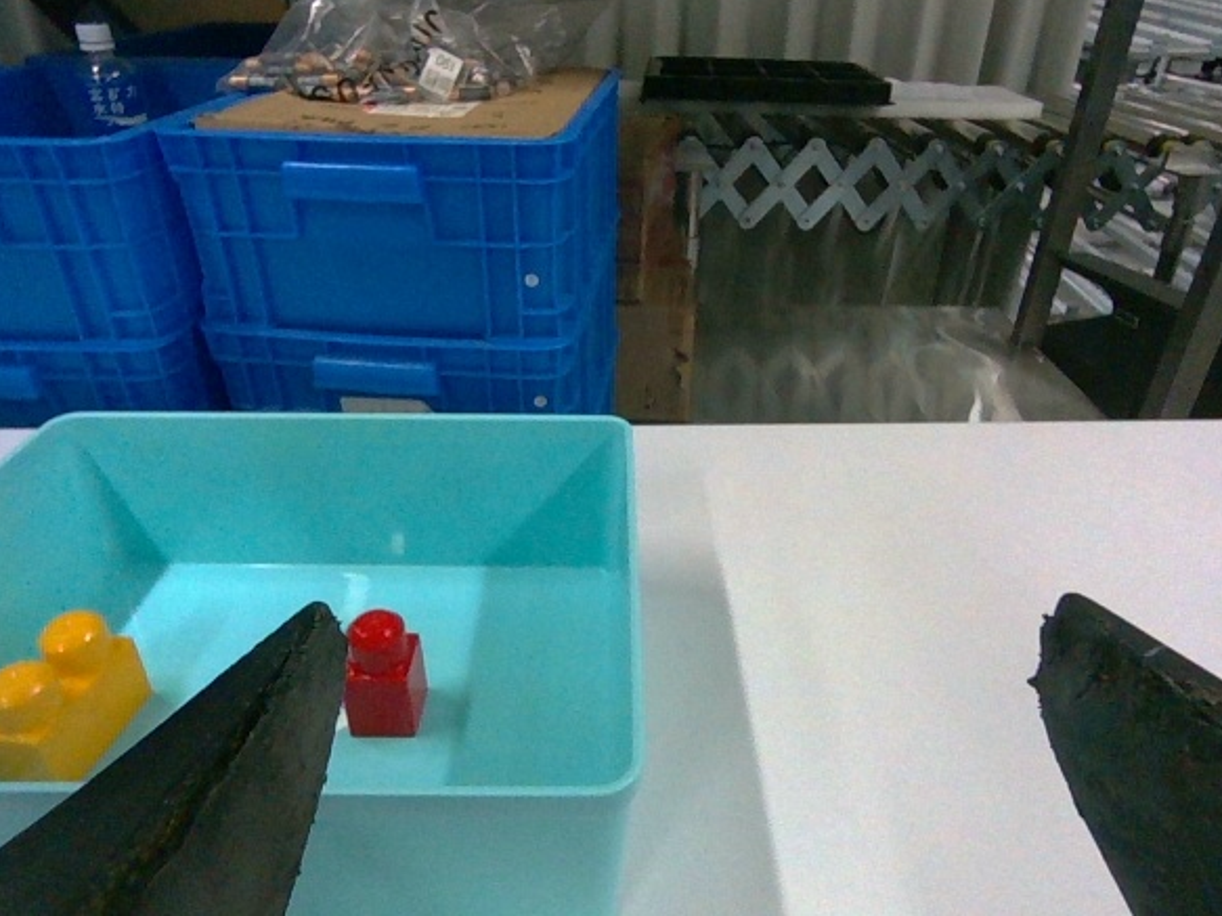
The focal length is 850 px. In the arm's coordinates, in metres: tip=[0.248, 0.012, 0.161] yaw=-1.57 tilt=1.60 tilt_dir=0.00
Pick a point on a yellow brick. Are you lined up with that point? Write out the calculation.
Yellow brick: at (53, 696)
Going straight down, the gripper lands: below the picture
Offset right in the picture ≈ -0.237 m
Offset up in the picture ≈ 0.167 m
Picture right, in the arm's axes = (cos(yaw), sin(yaw)) = (cos(-1.57), sin(-1.57)) = (0.001, -1.000)
Picture up, in the arm's axes = (-sin(yaw), cos(yaw)) = (1.000, 0.001)
Move = offset right * picture right + offset up * picture up = -0.237 * (0.001, -1.000) + 0.167 * (1.000, 0.001) = (0.167, 0.237) m
Goal = tip + move = (0.248, 0.012) + (0.167, 0.237) = (0.415, 0.249) m
Distance to move = sqrt(0.167^2 + 0.237^2) = 0.290 m
Lined up (within 0.02 m)? 0.290 >= 0.02, so no
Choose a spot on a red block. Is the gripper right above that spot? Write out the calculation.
Red block: at (386, 675)
Going straight down, the gripper lands: below the picture
Offset right in the picture ≈ -0.109 m
Offset up in the picture ≈ 0.194 m
Picture right, in the arm's axes = (cos(yaw), sin(yaw)) = (cos(-1.57), sin(-1.57)) = (0.001, -1.000)
Picture up, in the arm's axes = (-sin(yaw), cos(yaw)) = (1.000, 0.001)
Move = offset right * picture right + offset up * picture up = -0.109 * (0.001, -1.000) + 0.194 * (1.000, 0.001) = (0.194, 0.109) m
Goal = tip + move = (0.248, 0.012) + (0.194, 0.109) = (0.442, 0.121) m
Distance to move = sqrt(0.194^2 + 0.109^2) = 0.223 m
Lined up (within 0.02 m)? 0.223 >= 0.02, so no
